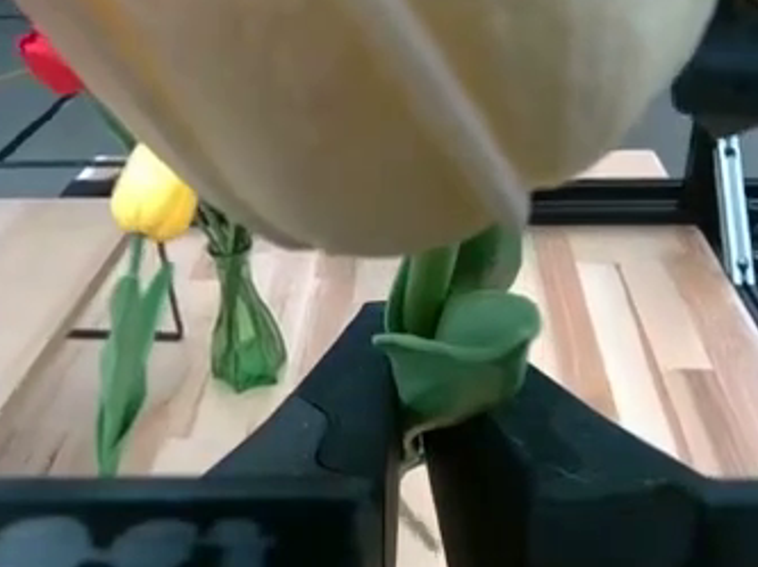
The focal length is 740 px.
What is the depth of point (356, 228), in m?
0.07
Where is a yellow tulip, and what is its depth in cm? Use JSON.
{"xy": [153, 201], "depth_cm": 29.6}
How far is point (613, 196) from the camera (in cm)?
83.5
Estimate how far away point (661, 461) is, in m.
0.06
